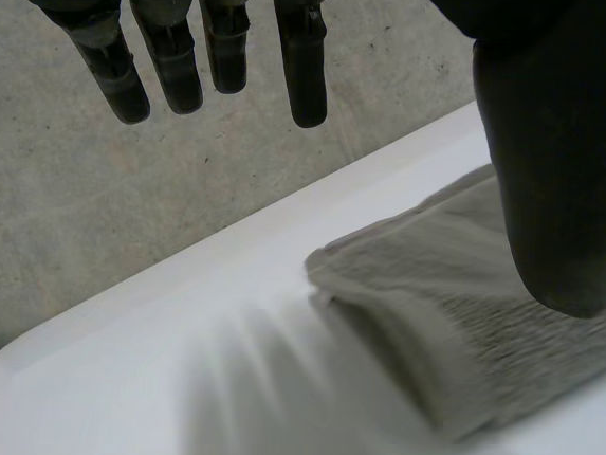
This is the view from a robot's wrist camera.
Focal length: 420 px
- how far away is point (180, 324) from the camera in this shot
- Looks like 41.0 cm.
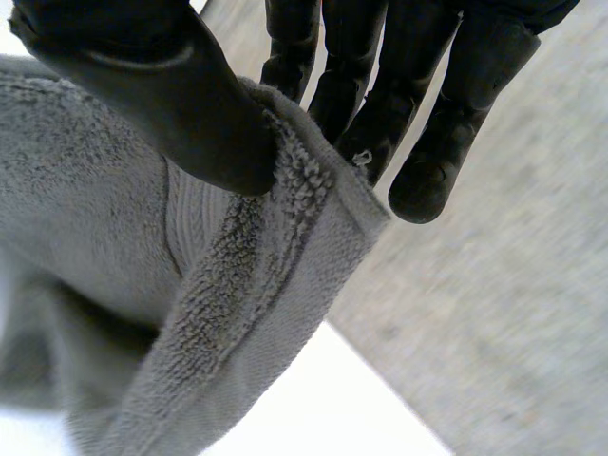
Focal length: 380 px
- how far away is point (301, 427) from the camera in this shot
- Looks like 41.5 cm.
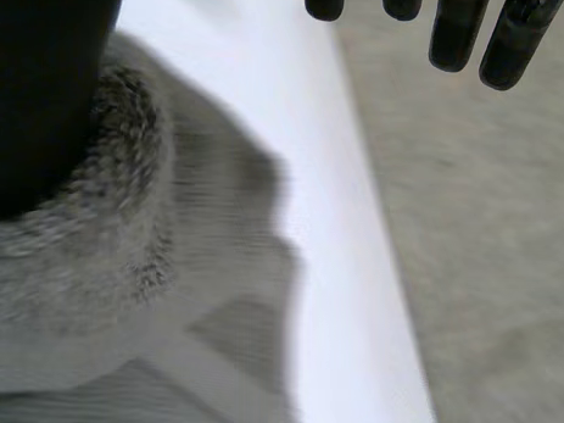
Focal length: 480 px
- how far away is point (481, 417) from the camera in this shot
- Looks like 52.7 cm.
